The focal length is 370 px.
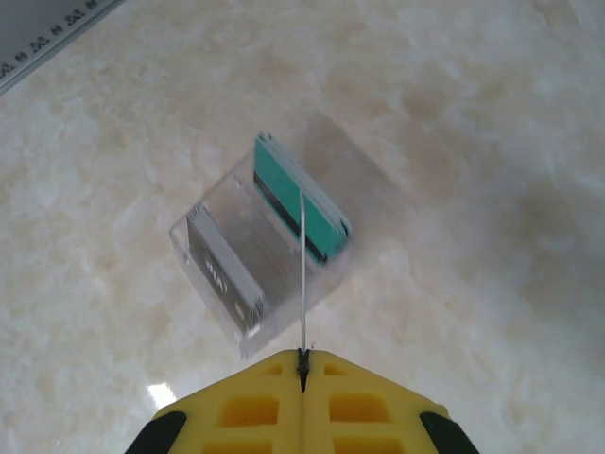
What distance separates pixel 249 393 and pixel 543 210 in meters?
0.287

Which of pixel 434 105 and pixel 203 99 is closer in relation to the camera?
pixel 434 105

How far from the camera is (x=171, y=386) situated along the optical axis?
28.9 centimetres

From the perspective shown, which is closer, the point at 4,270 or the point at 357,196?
the point at 357,196

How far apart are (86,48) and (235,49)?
188 millimetres

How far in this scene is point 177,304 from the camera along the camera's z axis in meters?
0.310

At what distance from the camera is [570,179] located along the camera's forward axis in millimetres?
281

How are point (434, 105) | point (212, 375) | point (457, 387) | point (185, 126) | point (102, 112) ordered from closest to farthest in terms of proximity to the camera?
point (457, 387)
point (212, 375)
point (434, 105)
point (185, 126)
point (102, 112)

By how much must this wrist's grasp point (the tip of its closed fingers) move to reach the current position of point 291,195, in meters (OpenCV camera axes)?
(-0.008, -0.059, 0.151)

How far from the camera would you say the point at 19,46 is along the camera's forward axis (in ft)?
1.551

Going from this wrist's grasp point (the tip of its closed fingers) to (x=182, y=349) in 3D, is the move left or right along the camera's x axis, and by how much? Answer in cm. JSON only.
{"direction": "left", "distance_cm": 9.7}

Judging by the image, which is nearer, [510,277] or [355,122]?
[510,277]

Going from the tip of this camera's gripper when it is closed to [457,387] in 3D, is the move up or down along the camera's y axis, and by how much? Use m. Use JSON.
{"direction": "down", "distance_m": 0.072}

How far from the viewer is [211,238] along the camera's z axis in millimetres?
259

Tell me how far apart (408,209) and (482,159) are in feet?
0.239

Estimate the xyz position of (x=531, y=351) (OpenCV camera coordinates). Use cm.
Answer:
(15.7, 8.2, 25.2)

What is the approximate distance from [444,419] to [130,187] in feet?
1.168

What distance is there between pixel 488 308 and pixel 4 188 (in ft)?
1.545

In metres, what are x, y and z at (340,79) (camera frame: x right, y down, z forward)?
(0.036, -0.142, 0.347)

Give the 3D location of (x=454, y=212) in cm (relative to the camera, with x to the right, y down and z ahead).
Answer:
(11.9, -1.5, 29.0)

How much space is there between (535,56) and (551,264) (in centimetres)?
18.4

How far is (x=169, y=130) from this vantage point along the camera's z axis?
14.43 inches

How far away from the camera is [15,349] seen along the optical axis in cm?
32.4

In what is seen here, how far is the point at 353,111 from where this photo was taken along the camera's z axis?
33.5 cm

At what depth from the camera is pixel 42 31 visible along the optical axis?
0.474 meters

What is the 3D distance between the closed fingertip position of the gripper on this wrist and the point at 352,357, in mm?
191

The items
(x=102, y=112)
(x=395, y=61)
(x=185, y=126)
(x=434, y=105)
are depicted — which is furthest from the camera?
(x=102, y=112)
